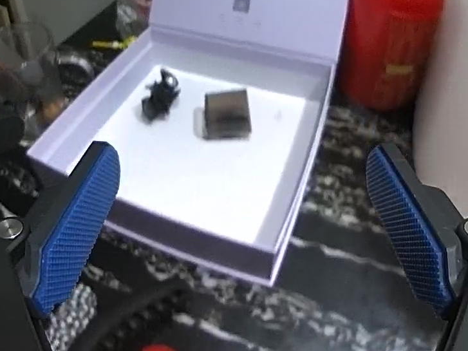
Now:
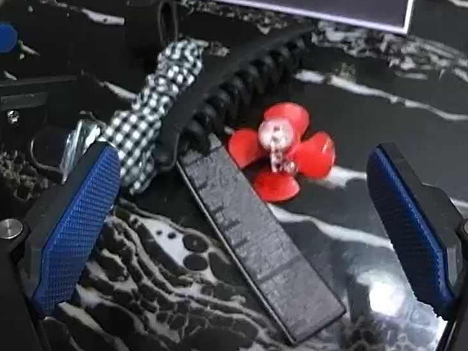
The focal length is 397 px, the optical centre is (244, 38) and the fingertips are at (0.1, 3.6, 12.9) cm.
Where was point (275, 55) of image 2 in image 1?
[151, 309]
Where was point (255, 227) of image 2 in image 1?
out of view
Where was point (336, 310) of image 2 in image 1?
out of view
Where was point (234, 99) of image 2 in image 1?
[117, 345]
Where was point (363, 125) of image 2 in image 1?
out of view
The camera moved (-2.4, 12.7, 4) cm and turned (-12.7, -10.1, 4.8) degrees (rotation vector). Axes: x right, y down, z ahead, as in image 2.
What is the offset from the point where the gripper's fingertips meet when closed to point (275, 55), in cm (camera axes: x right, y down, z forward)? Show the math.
Same point in image 1: (151, 309)
Lens distortion: too large to triangulate
Estimated depth ≈ 22.9 cm
Right of the camera = (x - centre x) * depth / focal length = (275 - 244) * 22.9 / 397 = 1.8 cm
Down from the camera = (y - centre y) * depth / focal length = (55 - 38) * 22.9 / 397 = 1.0 cm
Offset = (right, down, depth) - fingertips = (1.8, 1.0, 22.9) - (0.1, 3.6, 12.9) = (1.7, -2.6, 10.0) cm
Between the fingers? no
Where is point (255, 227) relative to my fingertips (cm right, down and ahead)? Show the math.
Same point in image 1: out of view, so can't triangulate
Estimated depth ≈ 16.0 cm
Right of the camera ≈ 0.5 cm
Down from the camera ≈ 8.3 cm
Offset = (right, down, depth) - fingertips = (0.5, 8.3, 16.0) - (0.1, 3.6, 12.9) = (0.4, 4.7, 3.1) cm
Between the fingers? no
